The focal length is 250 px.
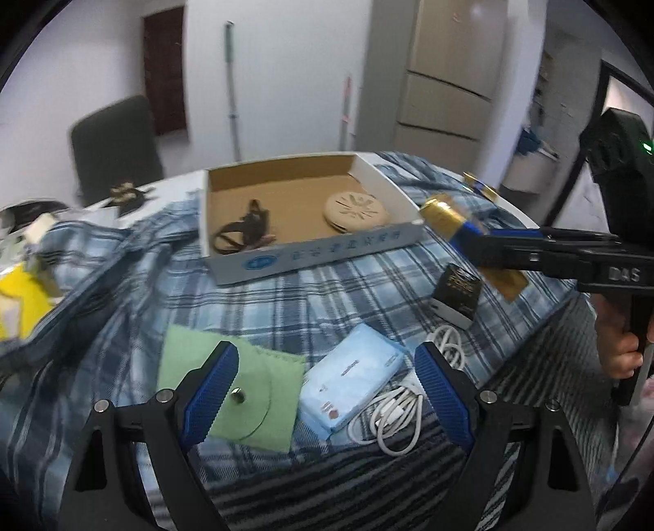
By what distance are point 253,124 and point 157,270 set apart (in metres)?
1.26

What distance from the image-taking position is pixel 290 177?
0.36m

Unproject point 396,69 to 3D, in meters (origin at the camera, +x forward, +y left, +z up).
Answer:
(0.783, -0.303, 0.892)

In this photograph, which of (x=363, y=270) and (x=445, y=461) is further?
(x=363, y=270)

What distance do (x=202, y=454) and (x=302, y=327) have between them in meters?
0.13

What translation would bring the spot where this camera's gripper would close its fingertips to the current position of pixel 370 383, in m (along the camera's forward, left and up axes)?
(0.021, -0.029, -0.036)

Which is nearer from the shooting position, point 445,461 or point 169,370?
point 445,461

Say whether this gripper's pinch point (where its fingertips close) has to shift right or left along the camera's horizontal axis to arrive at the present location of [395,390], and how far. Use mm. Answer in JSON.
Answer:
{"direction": "right", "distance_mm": 51}

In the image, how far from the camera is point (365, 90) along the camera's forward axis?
42.68 inches

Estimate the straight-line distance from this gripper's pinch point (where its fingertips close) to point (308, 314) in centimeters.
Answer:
8.7

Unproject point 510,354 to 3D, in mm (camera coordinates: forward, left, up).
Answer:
(187, -178, -77)

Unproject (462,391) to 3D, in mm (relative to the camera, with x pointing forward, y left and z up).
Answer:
(72, -48, -41)

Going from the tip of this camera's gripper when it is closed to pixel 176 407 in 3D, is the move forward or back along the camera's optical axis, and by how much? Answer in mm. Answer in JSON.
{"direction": "back", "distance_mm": 69}

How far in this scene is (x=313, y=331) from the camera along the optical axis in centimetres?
20.4

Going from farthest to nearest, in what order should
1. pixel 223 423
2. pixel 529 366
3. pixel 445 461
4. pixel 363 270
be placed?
pixel 363 270 → pixel 529 366 → pixel 223 423 → pixel 445 461

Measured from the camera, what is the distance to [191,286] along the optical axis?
8.82 inches

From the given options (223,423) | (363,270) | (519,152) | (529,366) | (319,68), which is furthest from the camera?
(519,152)

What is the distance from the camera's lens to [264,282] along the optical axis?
23.7 cm

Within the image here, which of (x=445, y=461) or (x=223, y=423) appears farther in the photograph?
(x=223, y=423)

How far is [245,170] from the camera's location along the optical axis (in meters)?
0.32

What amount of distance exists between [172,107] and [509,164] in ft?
13.37

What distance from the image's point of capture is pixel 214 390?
3.20 inches

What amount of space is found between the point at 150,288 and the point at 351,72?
1.45m

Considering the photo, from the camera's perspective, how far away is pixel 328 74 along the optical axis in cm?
102.8

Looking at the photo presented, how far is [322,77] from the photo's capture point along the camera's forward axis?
3.397 ft

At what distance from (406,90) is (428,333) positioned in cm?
101.2

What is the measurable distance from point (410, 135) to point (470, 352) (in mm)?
1041
